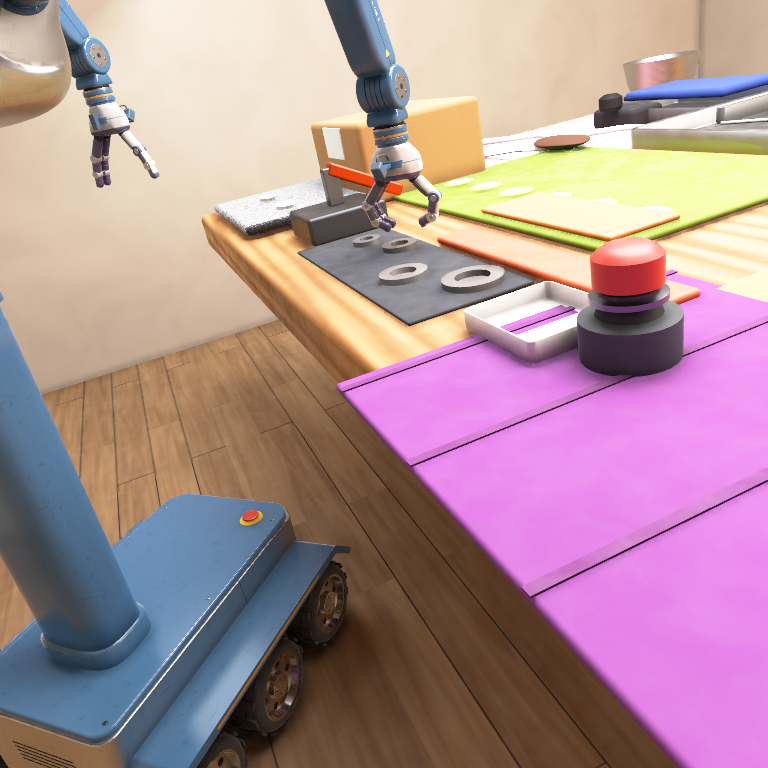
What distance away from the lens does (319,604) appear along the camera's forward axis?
1310 millimetres

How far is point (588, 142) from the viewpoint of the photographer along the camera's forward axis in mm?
1818

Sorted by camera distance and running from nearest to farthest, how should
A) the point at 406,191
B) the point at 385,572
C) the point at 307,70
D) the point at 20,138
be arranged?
the point at 385,572 < the point at 406,191 < the point at 20,138 < the point at 307,70

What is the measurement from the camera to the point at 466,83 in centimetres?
320.4

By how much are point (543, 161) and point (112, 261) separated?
6.584 feet

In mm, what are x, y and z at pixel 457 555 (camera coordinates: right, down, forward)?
(170, 397, 1504)

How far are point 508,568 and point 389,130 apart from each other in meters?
0.86

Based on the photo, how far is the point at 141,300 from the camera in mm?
2974

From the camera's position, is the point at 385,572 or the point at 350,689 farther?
the point at 385,572

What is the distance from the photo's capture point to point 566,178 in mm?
1439

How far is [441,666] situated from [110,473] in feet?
4.60

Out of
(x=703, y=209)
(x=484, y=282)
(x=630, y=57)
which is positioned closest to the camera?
(x=484, y=282)

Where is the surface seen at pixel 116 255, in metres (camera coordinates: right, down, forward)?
(-1.181, -0.567, 2.869)

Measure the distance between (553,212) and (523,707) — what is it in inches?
34.38

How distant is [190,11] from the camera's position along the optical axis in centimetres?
265.7

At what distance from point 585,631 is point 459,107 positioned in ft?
4.96

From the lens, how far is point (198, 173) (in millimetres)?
2880

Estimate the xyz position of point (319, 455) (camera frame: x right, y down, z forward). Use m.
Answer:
(-0.200, 0.222, 2.017)

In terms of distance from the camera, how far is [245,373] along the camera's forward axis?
2716mm

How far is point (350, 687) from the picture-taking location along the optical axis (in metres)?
1.24

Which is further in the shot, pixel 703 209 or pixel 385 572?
pixel 385 572

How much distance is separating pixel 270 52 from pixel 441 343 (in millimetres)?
2520

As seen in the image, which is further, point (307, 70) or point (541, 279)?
point (307, 70)
